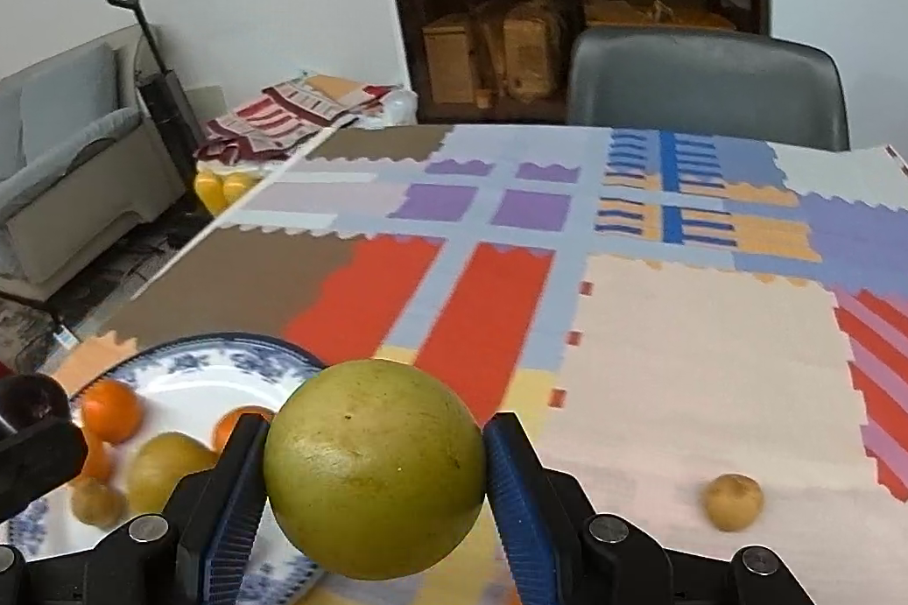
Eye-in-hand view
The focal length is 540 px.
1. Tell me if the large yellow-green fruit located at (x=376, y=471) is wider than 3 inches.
no
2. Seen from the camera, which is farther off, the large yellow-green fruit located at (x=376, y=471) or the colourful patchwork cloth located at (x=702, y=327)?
the colourful patchwork cloth
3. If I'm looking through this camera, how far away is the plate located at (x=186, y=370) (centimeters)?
roughly 33.5 centimeters
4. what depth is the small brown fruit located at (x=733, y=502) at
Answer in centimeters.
roughly 17.7 centimeters
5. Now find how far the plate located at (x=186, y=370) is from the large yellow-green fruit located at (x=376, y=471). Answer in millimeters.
roughly 273 millimeters
